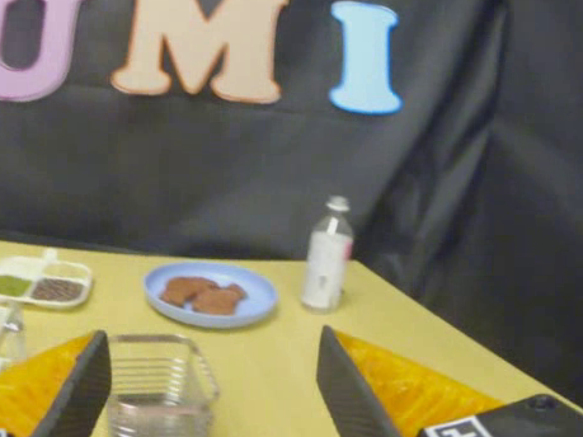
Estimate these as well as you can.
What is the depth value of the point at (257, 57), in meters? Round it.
About 0.88 m.
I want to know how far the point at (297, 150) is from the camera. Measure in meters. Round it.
About 0.97 m.
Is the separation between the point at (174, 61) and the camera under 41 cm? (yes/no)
No.
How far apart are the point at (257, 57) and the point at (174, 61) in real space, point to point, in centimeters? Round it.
About 19 cm.
